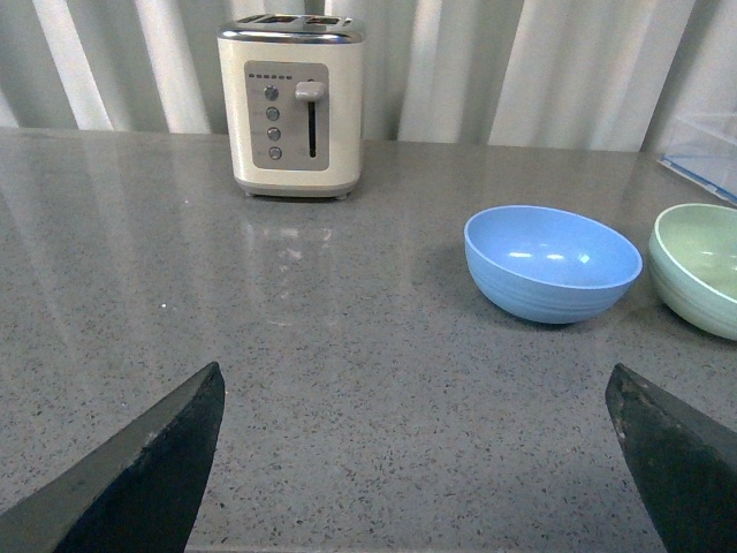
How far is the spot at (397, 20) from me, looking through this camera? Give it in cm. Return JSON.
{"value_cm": 69.7}
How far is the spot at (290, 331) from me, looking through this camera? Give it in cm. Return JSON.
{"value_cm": 34.3}
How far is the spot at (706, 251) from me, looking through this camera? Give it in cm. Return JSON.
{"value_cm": 42.4}
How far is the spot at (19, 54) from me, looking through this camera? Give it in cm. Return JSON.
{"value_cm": 72.8}
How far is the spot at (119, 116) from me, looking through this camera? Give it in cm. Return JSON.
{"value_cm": 77.2}
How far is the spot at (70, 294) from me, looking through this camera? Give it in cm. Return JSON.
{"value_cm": 37.2}
